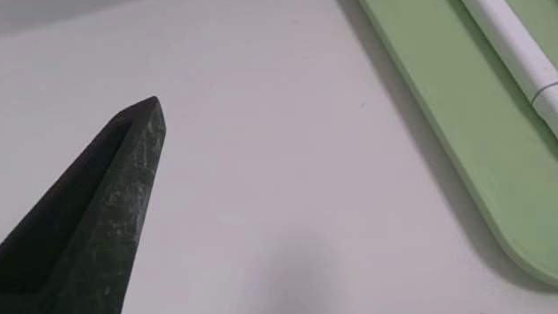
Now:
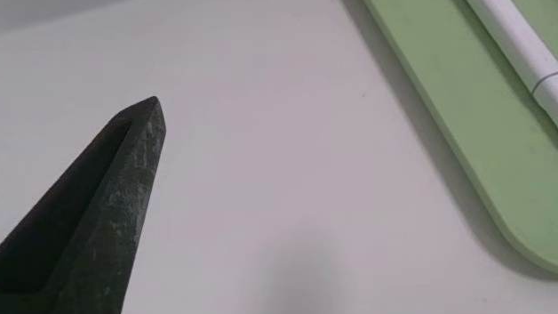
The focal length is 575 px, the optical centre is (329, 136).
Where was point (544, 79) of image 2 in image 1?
[543, 89]
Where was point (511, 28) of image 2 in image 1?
[511, 36]
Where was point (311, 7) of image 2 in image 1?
[310, 13]
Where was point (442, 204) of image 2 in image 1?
[439, 214]
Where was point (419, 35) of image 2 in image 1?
[418, 42]
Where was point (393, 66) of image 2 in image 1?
[391, 74]
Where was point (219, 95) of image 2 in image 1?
[216, 102]
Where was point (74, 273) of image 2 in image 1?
on the gripper
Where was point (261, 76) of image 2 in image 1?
[259, 83]
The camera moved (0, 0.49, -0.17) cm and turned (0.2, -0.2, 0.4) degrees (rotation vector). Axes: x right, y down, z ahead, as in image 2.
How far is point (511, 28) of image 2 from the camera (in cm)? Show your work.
Match in image 1: (511, 36)
Lens distortion: small
Corrected for the turn = (511, 36) rotated by (-0.2, 0.2, -0.4) degrees = (512, 37)
Shift in y = 37 − 28 = 9 px, too small to triangulate
Depth by eye ≈ 27.1 cm
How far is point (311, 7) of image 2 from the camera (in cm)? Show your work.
Match in image 1: (310, 13)
Lens distortion: small
Corrected for the turn = (310, 13) rotated by (-0.2, 0.2, -0.4) degrees = (311, 15)
Shift in y = 15 − 7 = 8 px, too small to triangulate
Depth by eye ≈ 29.9 cm
